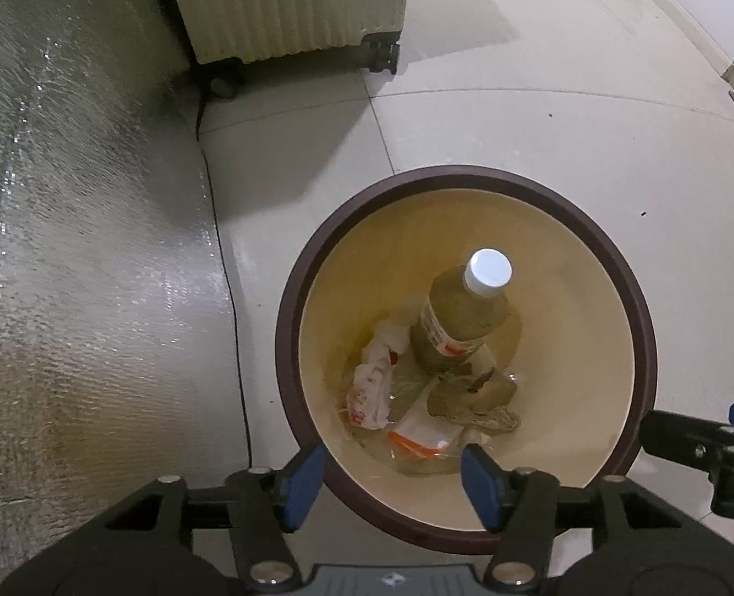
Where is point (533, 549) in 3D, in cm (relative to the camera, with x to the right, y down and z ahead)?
(3.0, 4.5, 6.0)

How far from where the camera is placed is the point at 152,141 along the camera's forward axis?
1.214 ft

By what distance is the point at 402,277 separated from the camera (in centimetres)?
37.3

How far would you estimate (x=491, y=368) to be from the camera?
1.415 ft

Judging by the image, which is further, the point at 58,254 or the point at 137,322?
the point at 137,322

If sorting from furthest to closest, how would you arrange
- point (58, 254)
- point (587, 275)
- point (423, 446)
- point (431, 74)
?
1. point (431, 74)
2. point (423, 446)
3. point (587, 275)
4. point (58, 254)

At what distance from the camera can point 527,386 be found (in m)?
0.399

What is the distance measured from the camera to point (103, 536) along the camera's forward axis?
58mm

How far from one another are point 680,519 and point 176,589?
0.099 meters

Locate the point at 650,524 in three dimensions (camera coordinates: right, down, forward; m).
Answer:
(0.064, 0.049, 0.066)

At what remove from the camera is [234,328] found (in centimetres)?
50.0

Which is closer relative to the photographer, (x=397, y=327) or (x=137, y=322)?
(x=137, y=322)

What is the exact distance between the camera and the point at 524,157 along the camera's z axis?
1.966 ft

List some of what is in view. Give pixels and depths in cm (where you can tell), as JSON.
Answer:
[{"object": "flat white-and-orange packet", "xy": [421, 434], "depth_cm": 42.2}, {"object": "foil-covered wall", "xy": [64, 285], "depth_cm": 19.1}, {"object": "ribbed cream suitcase", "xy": [289, 6]}, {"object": "plastic bottle", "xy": [461, 318], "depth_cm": 31.6}, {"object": "scrunched brown paper wad", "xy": [473, 399], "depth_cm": 42.0}, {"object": "glossy tiled floor", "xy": [558, 138], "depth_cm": 62.0}]

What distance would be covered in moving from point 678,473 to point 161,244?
0.725 m

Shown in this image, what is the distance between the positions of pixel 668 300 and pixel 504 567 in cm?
65.7

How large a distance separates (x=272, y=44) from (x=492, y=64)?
1.331 feet

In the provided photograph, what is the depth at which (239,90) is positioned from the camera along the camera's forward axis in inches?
25.03
